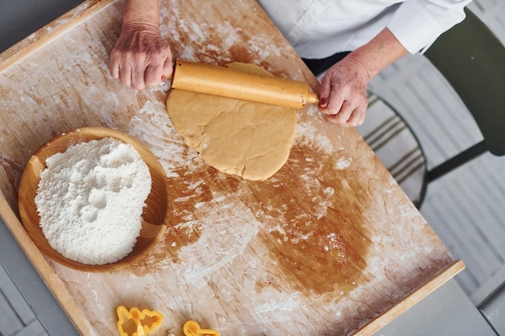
(1) Does the wooden rolling pin stretch wider than 0.02 meters?
Solution: yes
(2) Please work out how wide the rolled dough is.
Solution: 0.22 meters
(3) Camera distance of the wooden bowl?
Solution: 1.19 meters
(4) Is the wooden bowl more than 0.4 meters wide, edge to edge?
Solution: no
